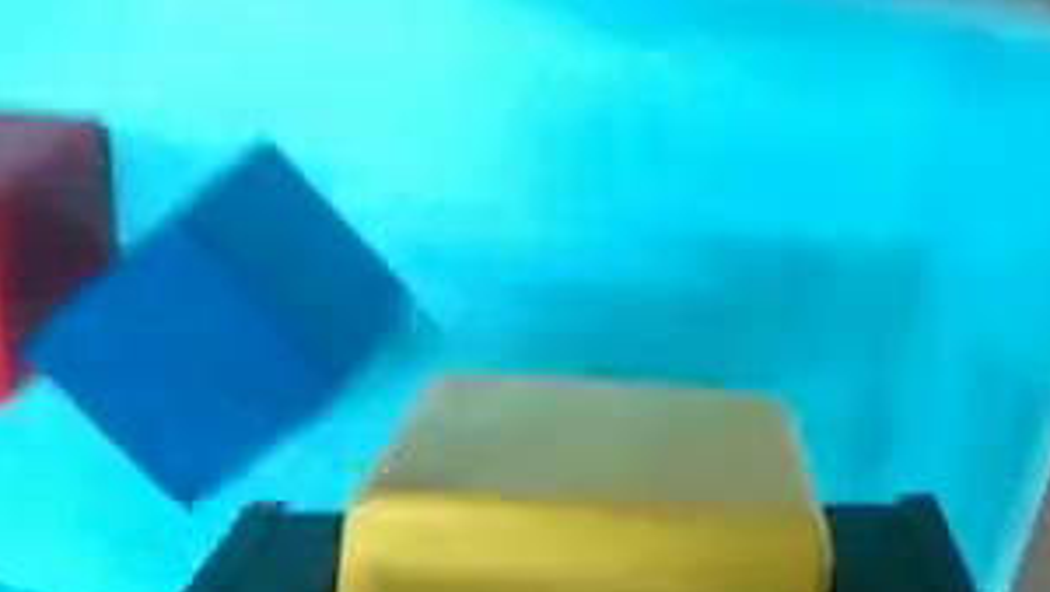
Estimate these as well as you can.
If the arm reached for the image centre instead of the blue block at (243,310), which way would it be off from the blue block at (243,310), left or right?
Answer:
Right
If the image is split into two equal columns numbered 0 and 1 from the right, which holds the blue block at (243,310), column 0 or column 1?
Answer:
Column 1
